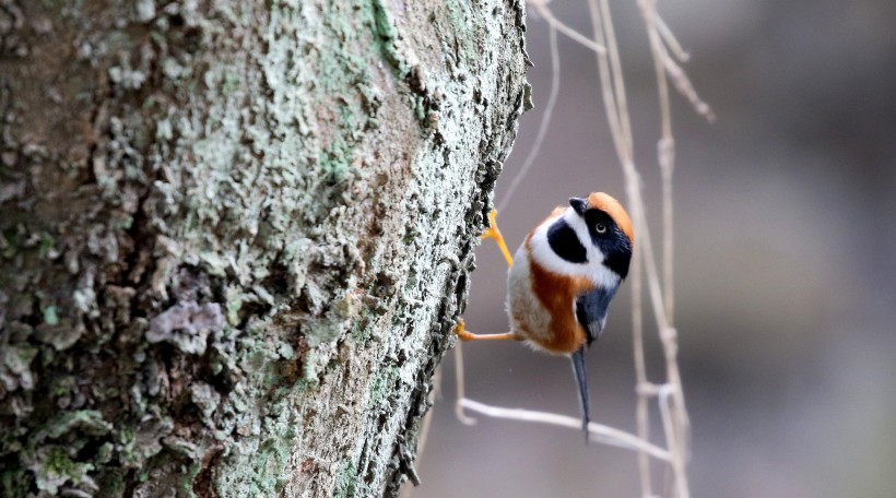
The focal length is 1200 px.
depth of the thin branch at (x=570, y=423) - 409 mm
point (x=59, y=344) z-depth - 257 mm
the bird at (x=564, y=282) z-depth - 462 mm
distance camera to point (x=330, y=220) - 274 mm
